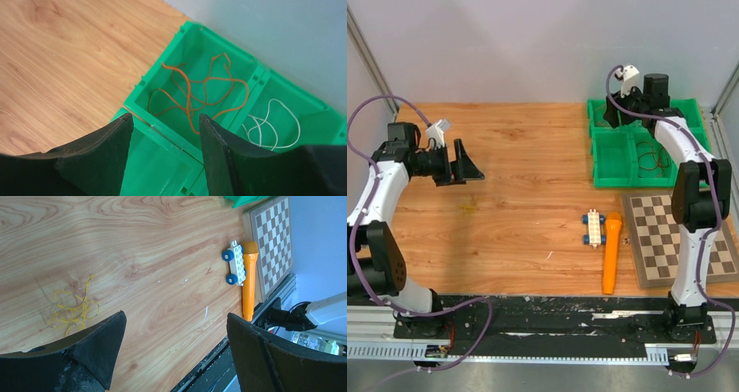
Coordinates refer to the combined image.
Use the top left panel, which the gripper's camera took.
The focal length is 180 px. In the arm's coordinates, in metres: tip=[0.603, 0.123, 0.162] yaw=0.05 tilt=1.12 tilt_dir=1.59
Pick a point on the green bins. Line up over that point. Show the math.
Green bins: at (165, 132)
Spot straight below the gripper: (164, 124)
Gap right in the image ≈ 0.002 m
Gap up in the image ≈ -0.010 m
Image right, in the arm's axes = (cos(yaw), sin(yaw)) = (cos(0.05), sin(0.05)) = (0.999, 0.050)
Image up, in the arm's axes = (-sin(yaw), cos(yaw)) = (-0.050, 0.999)
Move = gap right * image right + gap up * image up = 0.002 * (0.999, 0.050) + (-0.010) * (-0.050, 0.999) = (0.002, -0.010) m
Goal = tip + move = (0.603, 0.123) + (0.002, -0.010) = (0.605, 0.113) m
Length of the move = sqrt(0.002^2 + (-0.010)^2) = 0.010 m
Lined up already (within 0.02 m)? 0.010 < 0.02, so yes
